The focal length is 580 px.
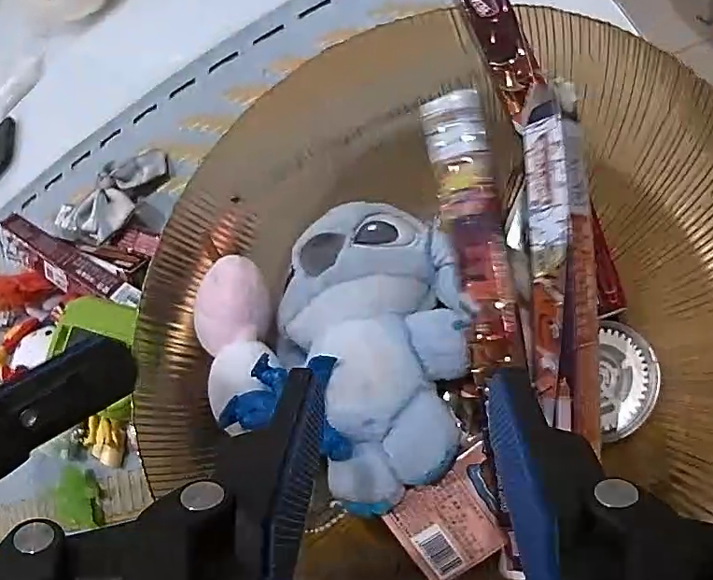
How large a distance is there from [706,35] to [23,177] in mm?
1212

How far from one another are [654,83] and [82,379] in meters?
0.215

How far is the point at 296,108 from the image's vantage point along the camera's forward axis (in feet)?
0.851

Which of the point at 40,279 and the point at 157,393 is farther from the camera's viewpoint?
the point at 40,279

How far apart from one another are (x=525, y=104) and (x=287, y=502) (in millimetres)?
152

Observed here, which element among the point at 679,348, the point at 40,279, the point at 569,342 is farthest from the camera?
the point at 40,279

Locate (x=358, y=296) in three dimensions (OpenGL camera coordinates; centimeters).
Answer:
(0.1, -0.3, -21.8)

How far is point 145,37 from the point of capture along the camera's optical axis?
0.466 m

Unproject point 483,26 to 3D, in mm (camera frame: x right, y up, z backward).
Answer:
(48, 100, -200)

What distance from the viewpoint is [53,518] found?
34.3cm

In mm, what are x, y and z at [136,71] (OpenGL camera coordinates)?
(-195, 185, -452)

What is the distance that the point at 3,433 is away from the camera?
0.134 metres

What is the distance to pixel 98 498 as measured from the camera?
0.329 m

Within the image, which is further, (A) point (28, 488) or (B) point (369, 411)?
(A) point (28, 488)

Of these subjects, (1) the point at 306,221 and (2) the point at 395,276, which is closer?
(2) the point at 395,276

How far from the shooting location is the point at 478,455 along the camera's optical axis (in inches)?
7.64

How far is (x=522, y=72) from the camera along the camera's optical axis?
0.650 ft

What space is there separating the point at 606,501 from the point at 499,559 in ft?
0.449

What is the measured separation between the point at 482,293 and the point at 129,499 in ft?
0.840

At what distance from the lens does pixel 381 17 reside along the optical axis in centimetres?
33.6

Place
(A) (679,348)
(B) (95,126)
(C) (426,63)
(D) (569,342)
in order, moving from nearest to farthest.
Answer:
(D) (569,342) < (A) (679,348) < (C) (426,63) < (B) (95,126)

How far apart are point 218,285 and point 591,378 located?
5.82 inches

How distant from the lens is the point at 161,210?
1.224 feet
